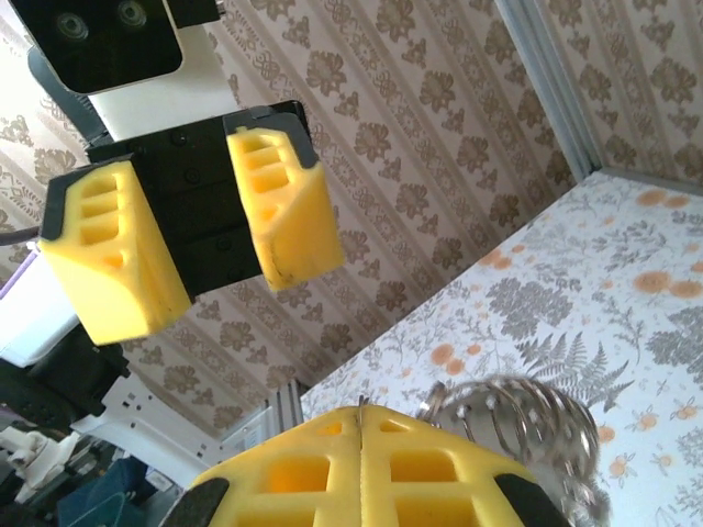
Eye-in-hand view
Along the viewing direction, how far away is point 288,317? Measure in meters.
The depth is 0.838 m.

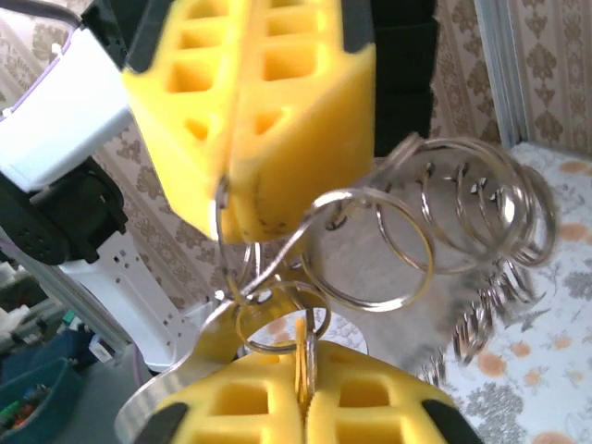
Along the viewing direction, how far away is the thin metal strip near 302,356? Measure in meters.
The depth is 0.074 m.

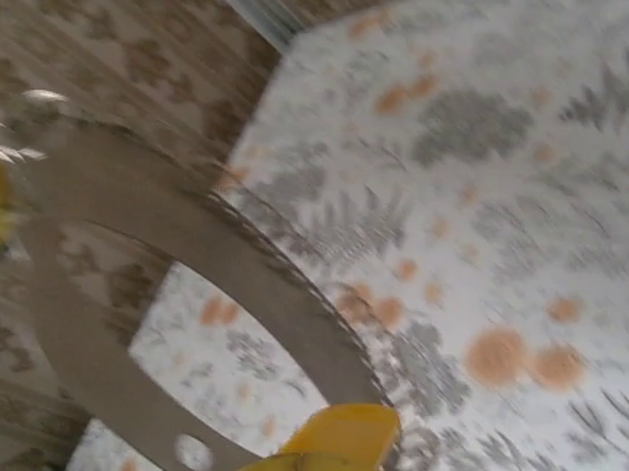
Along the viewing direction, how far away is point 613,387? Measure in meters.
The depth is 0.318 m.

